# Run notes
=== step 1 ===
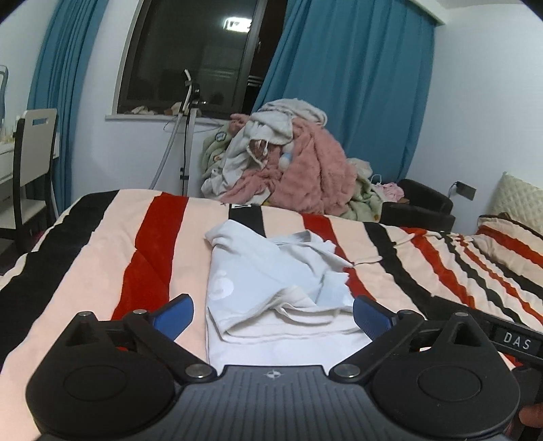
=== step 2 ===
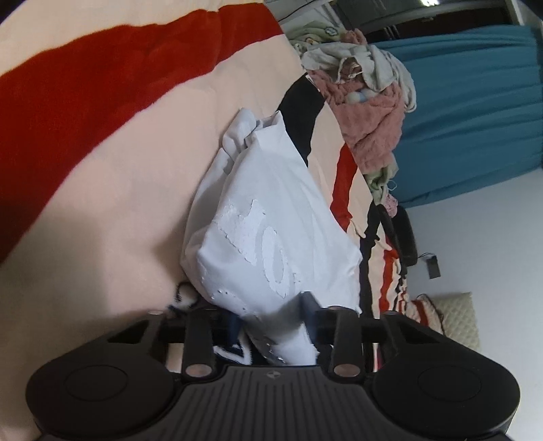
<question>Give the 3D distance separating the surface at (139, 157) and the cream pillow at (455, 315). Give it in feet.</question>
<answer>The distance is about 6 feet.</answer>
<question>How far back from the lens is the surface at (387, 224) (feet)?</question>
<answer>Estimated at 4 feet.</answer>
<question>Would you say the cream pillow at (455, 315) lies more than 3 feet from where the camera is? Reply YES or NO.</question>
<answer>YES.</answer>
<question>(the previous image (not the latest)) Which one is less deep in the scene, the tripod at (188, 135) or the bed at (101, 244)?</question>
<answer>The bed is in front.</answer>
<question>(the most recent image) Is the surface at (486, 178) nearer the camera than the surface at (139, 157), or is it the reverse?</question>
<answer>That would be the surface at (139, 157).</answer>
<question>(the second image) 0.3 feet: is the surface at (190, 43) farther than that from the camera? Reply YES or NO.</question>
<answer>YES.</answer>
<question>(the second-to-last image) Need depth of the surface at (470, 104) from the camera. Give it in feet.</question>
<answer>Roughly 4 feet.</answer>
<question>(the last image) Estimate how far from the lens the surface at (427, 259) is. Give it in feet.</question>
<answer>Roughly 6 feet.</answer>
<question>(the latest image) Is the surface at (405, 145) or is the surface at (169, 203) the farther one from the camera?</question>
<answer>It would be the surface at (405, 145).</answer>
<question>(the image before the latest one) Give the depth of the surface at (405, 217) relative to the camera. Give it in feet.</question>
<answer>Roughly 4 feet from the viewpoint.</answer>
